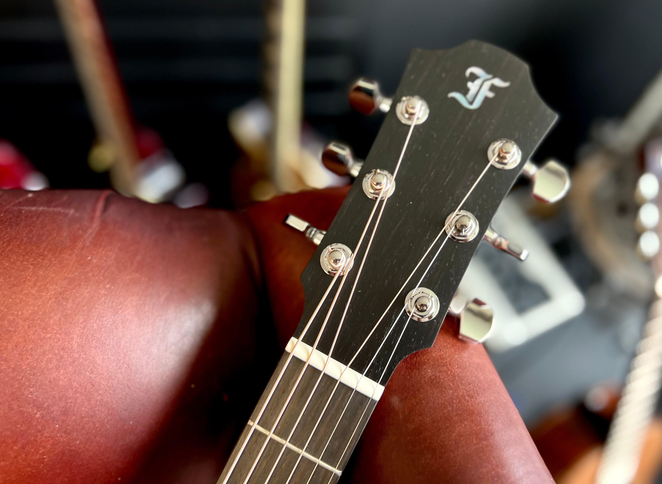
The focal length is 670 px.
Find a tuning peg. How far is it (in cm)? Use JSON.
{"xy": [471, 318], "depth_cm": 30.6}
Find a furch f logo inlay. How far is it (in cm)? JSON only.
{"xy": [478, 88], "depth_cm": 30.8}
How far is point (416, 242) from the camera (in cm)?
30.5
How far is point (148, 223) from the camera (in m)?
0.320
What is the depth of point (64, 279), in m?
0.294
